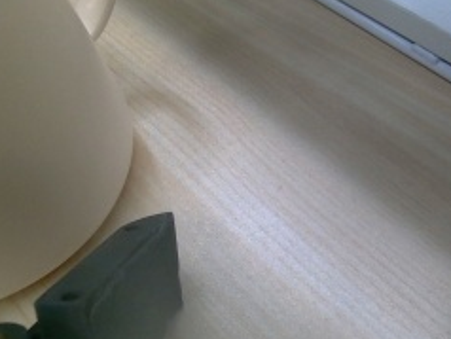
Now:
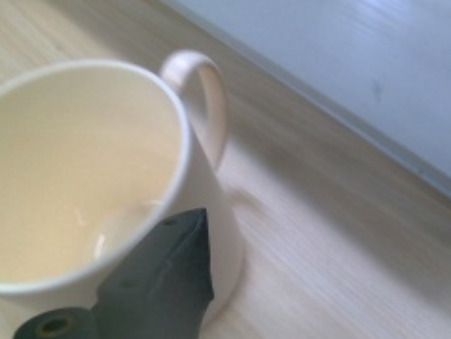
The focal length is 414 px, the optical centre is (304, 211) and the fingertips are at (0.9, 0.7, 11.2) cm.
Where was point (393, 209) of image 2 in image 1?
[391, 113]
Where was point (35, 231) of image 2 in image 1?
out of view
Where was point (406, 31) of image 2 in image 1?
out of view
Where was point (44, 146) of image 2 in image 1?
out of view
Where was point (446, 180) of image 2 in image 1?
out of view
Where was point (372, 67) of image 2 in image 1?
out of view
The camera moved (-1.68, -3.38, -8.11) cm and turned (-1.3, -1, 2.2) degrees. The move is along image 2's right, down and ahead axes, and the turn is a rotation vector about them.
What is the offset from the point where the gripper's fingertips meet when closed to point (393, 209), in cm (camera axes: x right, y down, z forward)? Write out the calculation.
In image 1: (391, 113)
Lens distortion: small
Corrected for the turn = (391, 113) rotated by (1.3, 1, -2.2) degrees = (395, 99)
Disparity in y = 99 - 209 = -110 px
Pixels from centre = 99 - 211 = -112 px
Depth = (focal length · move down - pixels from centre · move ahead) / disparity = (414 · (-3.38) - (-112) · (-8.11)) / (-110) = (-1399.32 - 908.32) / (-110) = -2307.64 / (-110) = 21.0 cm
Right of the camera = (x - centre x) · depth / focal length = (393 - 304) · 21.0 / 414 = 4.5 cm
Down from the camera = (y - centre y) · depth / focal length = (209 - 211) · 21.0 / 414 = -0.1 cm
From the fingertips = (right, down, depth) - fingertips = (4.5, -0.1, 21.0) - (0.9, 0.7, 11.2) = (3.6, -0.8, 9.8) cm
Between the fingers? no
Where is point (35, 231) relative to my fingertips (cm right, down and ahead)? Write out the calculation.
In image 1: out of view, so can't triangulate
Depth ≈ 16.6 cm
Right of the camera = (x - centre x) · depth / focal length = (35 - 304) · 16.6 / 414 = -10.8 cm
Down from the camera = (y - centre y) · depth / focal length = (231 - 211) · 16.6 / 414 = 0.8 cm
From the fingertips = (right, down, depth) - fingertips = (-10.8, 0.8, 16.6) - (0.9, 0.7, 11.2) = (-11.7, 0.1, 5.4) cm
Between the fingers? no
